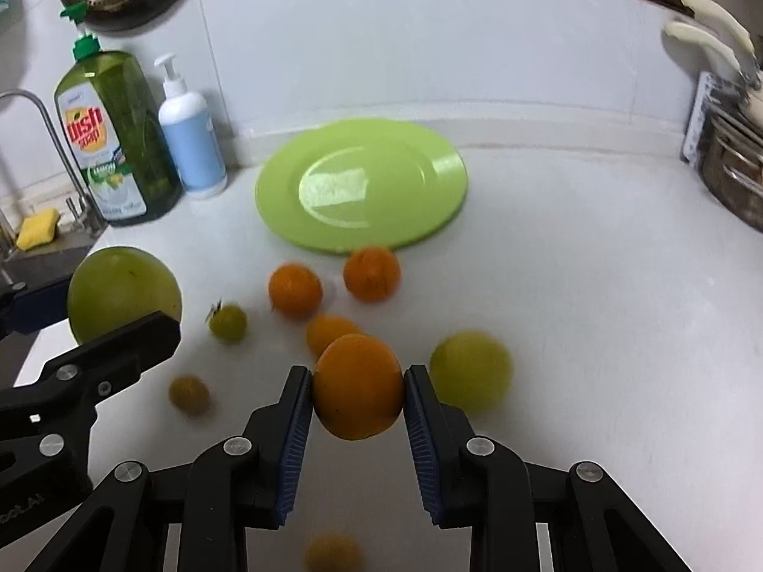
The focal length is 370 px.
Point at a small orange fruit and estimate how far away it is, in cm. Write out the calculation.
Position in the image: (370, 273)
Edge pixels: (343, 274), (400, 274)
Span in the image = 400 - 343 = 57 px
True span ≈ 4.2 cm
Depth = focal length · true span / span in the image = 370 · 4.2 / 57 = 27.3 cm
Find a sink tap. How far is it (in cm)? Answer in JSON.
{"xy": [88, 216], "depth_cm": 42.6}
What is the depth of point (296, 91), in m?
0.431
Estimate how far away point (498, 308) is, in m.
0.269
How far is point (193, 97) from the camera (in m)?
0.361
